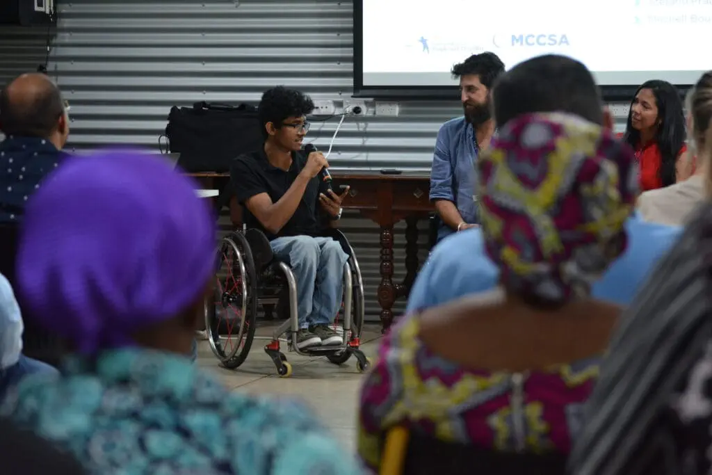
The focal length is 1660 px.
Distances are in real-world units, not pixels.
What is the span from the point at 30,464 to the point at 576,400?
654 mm

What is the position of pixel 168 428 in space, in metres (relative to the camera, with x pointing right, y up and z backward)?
(-0.18, -0.18, -1.58)

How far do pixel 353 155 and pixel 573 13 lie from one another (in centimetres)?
181

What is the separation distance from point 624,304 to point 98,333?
75 centimetres

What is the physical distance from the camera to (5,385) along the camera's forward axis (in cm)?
370

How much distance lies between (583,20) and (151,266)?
932cm

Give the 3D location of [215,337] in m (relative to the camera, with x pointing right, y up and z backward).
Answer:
(-0.73, -0.52, -8.55)

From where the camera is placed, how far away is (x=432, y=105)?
11.2 m

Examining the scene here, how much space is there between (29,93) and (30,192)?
35cm

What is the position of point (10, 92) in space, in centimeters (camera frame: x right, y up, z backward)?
(-100, 42, -481)

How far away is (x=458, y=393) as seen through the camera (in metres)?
1.88

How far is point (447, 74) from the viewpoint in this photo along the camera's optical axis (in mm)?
10871

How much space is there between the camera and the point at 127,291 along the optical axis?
1.55 meters

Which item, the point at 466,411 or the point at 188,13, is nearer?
the point at 466,411

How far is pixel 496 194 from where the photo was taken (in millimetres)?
1816

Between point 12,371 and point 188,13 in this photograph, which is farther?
point 188,13

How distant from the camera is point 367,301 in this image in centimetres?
1145

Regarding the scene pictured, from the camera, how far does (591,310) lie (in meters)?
1.92

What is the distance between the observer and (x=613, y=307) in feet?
6.40

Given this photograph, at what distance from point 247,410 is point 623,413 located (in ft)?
1.64

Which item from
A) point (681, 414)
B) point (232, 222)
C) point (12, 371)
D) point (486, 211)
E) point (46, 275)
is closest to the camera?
point (681, 414)

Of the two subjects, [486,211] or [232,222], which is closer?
[486,211]

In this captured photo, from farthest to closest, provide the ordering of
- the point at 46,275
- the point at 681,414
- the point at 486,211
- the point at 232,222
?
the point at 232,222 > the point at 486,211 > the point at 46,275 > the point at 681,414
